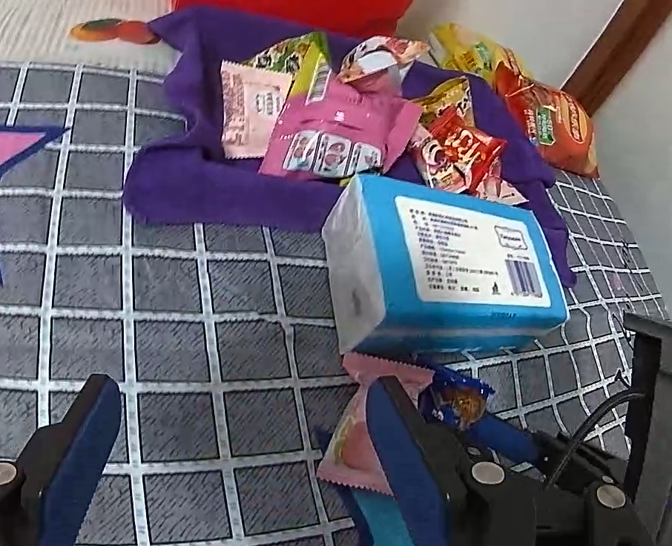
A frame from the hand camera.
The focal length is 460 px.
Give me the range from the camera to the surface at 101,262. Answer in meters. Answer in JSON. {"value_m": 0.218}
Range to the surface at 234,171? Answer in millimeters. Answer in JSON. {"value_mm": 242}
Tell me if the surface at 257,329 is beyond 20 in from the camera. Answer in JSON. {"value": false}
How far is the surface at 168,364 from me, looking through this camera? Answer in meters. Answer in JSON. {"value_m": 0.207}
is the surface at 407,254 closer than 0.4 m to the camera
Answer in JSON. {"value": true}
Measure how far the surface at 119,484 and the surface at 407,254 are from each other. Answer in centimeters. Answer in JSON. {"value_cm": 17.9}
